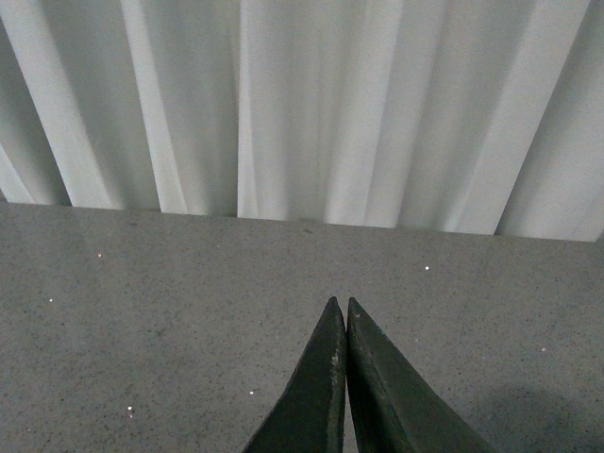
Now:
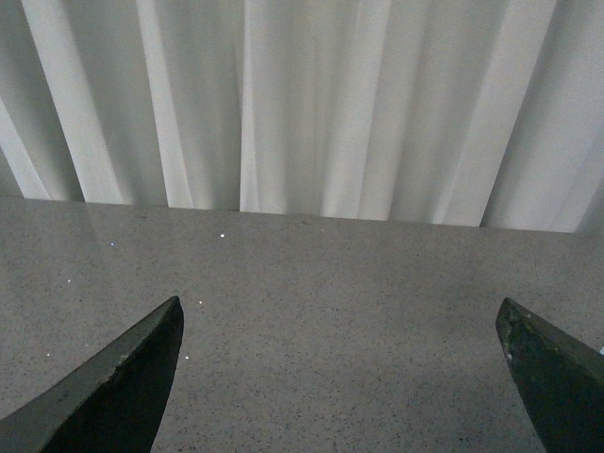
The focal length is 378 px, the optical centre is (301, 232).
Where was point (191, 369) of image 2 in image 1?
[181, 408]
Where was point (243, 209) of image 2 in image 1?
[240, 215]
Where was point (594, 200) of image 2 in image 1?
out of view
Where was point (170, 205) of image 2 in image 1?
[163, 210]
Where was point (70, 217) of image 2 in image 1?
[55, 224]
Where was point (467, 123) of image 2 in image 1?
[486, 125]
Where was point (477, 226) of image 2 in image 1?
[491, 234]
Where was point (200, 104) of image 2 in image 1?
[192, 103]
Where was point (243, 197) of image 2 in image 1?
[240, 202]
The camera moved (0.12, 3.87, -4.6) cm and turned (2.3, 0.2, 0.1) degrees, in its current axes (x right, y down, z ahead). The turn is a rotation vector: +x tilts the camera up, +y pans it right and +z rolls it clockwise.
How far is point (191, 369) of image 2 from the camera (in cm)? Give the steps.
Same point in image 1: (181, 408)
Lens distortion: small
With the camera's turn undone = (181, 408) rotated by (-2.3, -0.2, -0.1) degrees = (177, 427)
Disparity in y = 427 − 369 = 58 px
Pixels from centre = 427 − 232 = 195 px
Depth = (focal length × move down − pixels from centre × move ahead) ÷ disparity = (378 × 3.87 − 195 × (-4.6)) ÷ 58 = (1462.86 − (-897)) ÷ 58 = 2359.86 ÷ 58 = 40.7 cm
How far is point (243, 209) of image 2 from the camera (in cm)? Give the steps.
Same point in image 1: (240, 215)
Lens distortion: small
With the camera's turn undone = (240, 215) rotated by (-2.3, -0.2, -0.1) degrees = (239, 230)
Disparity in y = 230 − 209 = 21 px
Pixels from centre = 230 − 232 = -2 px
Depth = (focal length × move down − pixels from centre × move ahead) ÷ disparity = (378 × 3.87 − (-2) × (-4.6)) ÷ 21 = (1462.86 − 9.2) ÷ 21 = 1453.66 ÷ 21 = 69.2 cm
